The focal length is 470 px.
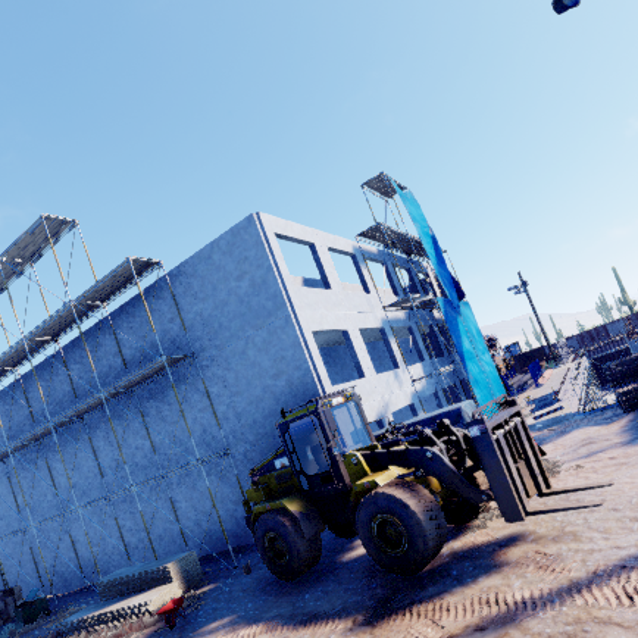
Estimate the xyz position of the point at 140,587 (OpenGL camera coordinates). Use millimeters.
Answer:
(-6158, -9303, -15590)

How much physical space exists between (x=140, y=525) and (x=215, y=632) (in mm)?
12702

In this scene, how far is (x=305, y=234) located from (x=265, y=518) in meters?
12.0

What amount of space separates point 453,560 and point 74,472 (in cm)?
2131

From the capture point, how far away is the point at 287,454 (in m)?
13.0

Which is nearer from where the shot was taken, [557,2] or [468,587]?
[468,587]

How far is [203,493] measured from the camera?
19395 mm

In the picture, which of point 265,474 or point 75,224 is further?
point 75,224

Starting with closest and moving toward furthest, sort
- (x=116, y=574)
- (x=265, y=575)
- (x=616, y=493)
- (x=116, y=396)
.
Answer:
(x=616, y=493) → (x=265, y=575) → (x=116, y=574) → (x=116, y=396)

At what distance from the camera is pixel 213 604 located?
12738 millimetres

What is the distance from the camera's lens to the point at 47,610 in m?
20.3

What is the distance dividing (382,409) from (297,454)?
301 inches

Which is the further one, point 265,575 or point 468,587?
point 265,575

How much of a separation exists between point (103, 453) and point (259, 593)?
13673 millimetres

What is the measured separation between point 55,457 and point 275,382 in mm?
15097

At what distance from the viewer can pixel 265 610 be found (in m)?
10.8

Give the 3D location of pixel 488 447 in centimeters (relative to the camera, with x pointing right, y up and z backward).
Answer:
(332, -254, -881)

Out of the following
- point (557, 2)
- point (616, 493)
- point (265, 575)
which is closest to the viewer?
point (616, 493)

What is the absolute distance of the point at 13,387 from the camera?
1002 inches

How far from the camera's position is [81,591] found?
22.9 metres

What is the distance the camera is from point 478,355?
1167 inches

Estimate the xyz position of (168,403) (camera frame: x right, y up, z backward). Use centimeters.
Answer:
(-648, -375, -2035)

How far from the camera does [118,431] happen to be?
22100 millimetres
